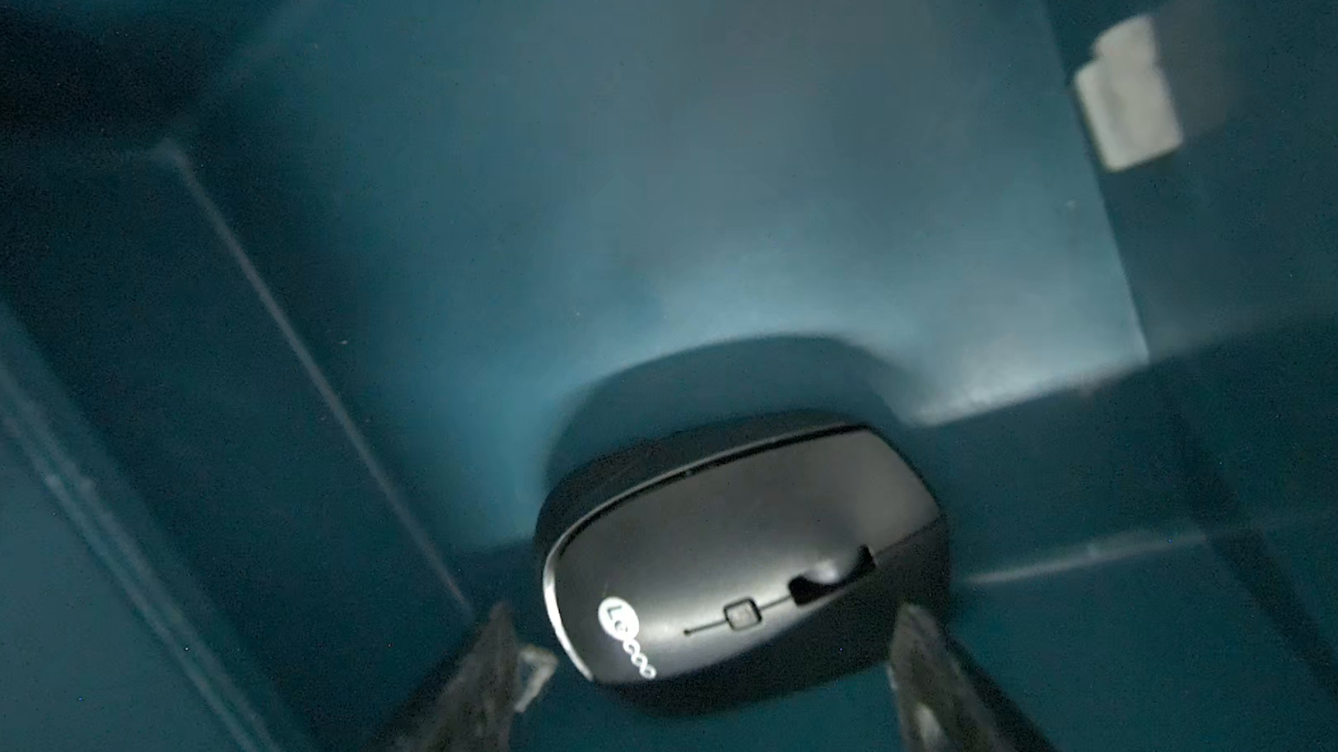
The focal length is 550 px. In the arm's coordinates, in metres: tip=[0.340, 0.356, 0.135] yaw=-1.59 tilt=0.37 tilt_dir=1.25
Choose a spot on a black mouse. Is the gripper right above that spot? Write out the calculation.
Black mouse: pixel (742, 559)
Going straight down, the gripper lands at: (767, 535)
Offset right in the picture ≈ -0.004 m
Offset up in the picture ≈ -0.005 m
Picture right, in the arm's axes = (cos(yaw), sin(yaw)) = (cos(-1.59), sin(-1.59)) = (-0.019, -1.000)
Picture up, in the arm's axes = (-sin(yaw), cos(yaw)) = (1.000, -0.019)
Move = offset right × picture right + offset up × picture up = -0.004 × (-0.019, -1.000) + (-0.005) × (1.000, -0.019) = (-0.005, 0.004) m
Goal = tip + move = (0.340, 0.356) + (-0.005, 0.004) = (0.335, 0.360) m
Distance to move = √((-0.005)² + 0.004²) = 0.006 m
Lined up (within 0.02 m)? 0.006 < 0.02, so yes
